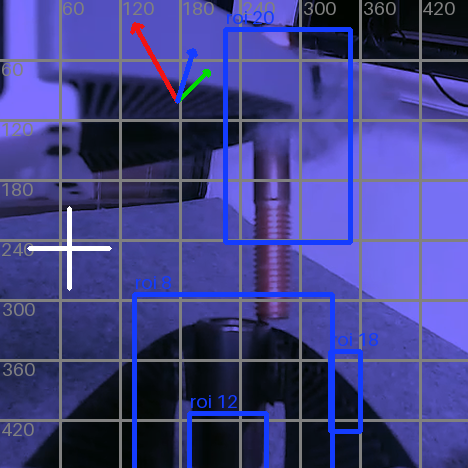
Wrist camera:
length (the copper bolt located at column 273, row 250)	0.048 metres.
